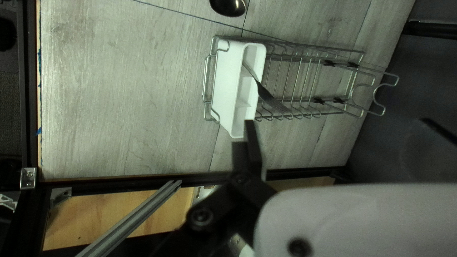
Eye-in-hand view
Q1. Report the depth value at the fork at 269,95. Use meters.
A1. It's about 0.404 meters away.

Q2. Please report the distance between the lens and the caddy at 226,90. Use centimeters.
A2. The camera is 42.9 centimeters from the caddy at 226,90.

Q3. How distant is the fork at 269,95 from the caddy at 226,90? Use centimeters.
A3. Estimated: 7.3 centimeters.

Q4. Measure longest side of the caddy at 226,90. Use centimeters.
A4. around 15.1 centimeters

